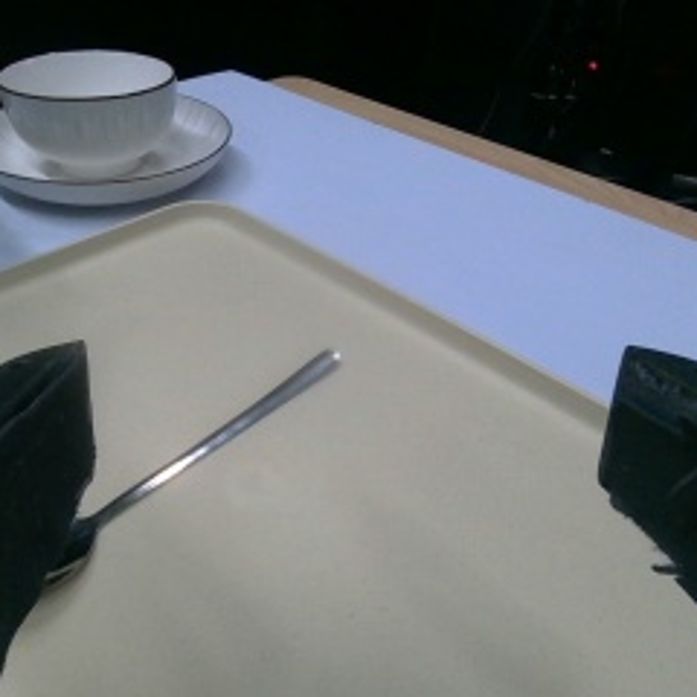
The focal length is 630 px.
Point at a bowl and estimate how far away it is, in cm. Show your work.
Pixel: (91, 100)
Edges: (7, 114), (172, 114)
Span in pixels = 172 − 7 = 165 px
True span ≈ 10.3 cm
Depth = focal length × true span ÷ span in pixels = 630 × 10.3 ÷ 165 = 39.3 cm
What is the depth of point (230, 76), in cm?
65.1
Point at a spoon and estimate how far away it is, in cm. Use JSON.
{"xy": [323, 361], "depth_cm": 30.3}
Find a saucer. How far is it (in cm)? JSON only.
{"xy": [204, 123], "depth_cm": 47.8}
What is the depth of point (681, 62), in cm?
173.8
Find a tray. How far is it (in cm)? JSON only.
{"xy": [393, 553], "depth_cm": 22.4}
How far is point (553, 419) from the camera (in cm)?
27.8
